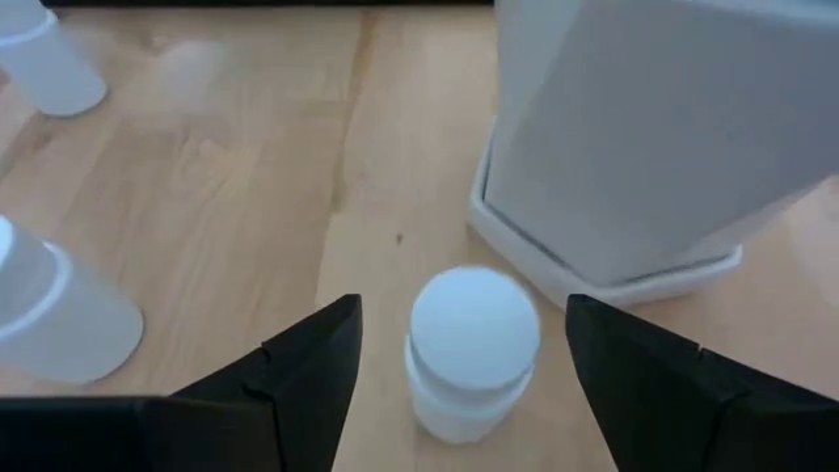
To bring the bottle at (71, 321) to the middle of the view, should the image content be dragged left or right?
right
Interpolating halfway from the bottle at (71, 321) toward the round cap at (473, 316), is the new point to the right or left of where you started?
right
